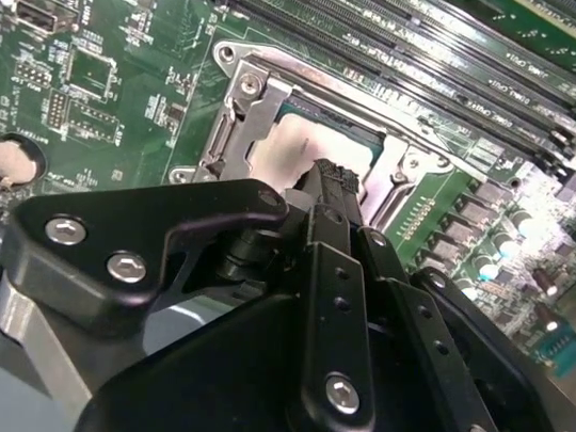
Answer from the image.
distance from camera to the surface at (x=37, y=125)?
17.4 cm

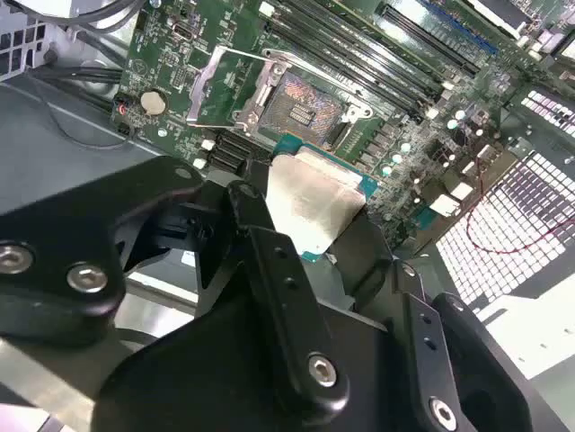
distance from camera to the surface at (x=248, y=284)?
8.3 cm

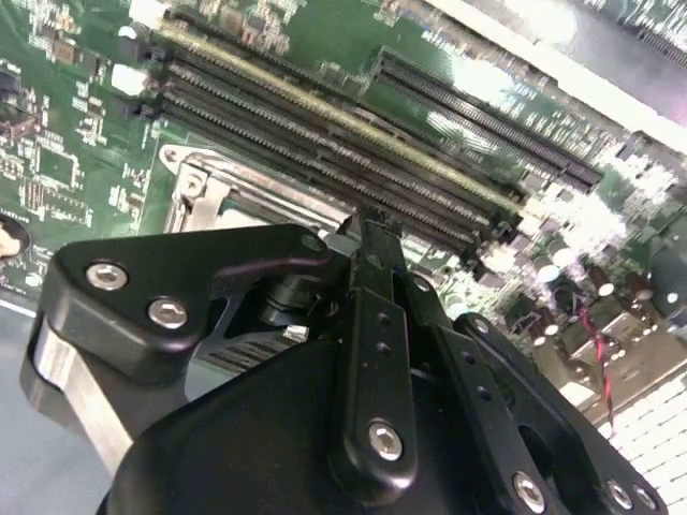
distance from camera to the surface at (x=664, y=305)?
17.3 cm

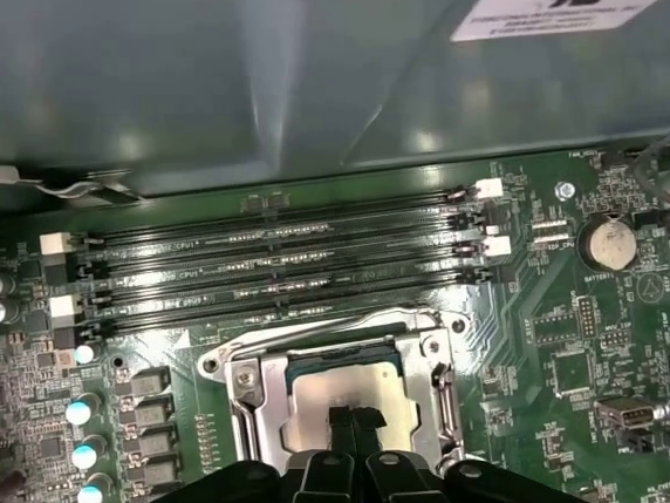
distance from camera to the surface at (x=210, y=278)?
16.7 cm

